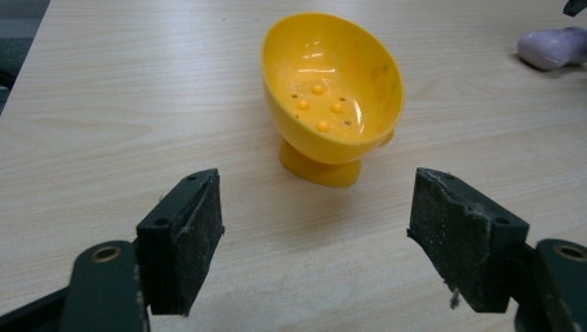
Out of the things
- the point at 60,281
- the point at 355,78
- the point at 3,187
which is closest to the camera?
the point at 60,281

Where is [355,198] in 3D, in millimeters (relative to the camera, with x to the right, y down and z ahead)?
(36, 19, 177)

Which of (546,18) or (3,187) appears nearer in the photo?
(3,187)

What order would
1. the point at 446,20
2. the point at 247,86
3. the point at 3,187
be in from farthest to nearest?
1. the point at 446,20
2. the point at 247,86
3. the point at 3,187

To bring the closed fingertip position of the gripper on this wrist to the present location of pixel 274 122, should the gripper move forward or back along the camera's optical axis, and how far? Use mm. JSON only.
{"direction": "forward", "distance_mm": 41}

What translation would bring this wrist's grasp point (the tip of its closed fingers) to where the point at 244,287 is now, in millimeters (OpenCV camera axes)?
(-32, 47, 21)

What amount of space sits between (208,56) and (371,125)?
0.158 metres

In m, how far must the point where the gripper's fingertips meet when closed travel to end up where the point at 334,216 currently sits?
0.059

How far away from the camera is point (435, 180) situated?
0.286ft

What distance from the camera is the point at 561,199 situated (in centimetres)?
20.1

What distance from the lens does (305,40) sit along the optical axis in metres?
0.203

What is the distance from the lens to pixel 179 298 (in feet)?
0.217

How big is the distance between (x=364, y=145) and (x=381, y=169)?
64 mm

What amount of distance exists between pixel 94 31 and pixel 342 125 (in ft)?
0.762

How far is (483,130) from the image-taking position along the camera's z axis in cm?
24.2

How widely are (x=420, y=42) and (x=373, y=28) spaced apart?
5.5 cm

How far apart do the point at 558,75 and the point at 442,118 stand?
0.207 meters

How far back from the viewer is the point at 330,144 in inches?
5.35

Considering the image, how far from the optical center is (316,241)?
0.155 m

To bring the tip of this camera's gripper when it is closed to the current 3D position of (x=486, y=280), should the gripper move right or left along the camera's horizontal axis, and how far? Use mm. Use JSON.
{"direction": "right", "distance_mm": 34}

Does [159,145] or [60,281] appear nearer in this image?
[60,281]

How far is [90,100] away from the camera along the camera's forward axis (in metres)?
0.200

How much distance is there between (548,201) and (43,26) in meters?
0.408

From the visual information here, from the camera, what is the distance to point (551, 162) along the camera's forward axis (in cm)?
22.6

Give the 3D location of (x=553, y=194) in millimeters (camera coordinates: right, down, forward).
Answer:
(177, 19, 204)

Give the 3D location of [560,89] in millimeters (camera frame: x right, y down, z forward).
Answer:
(276, -80, 309)

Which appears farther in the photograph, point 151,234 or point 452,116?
point 452,116
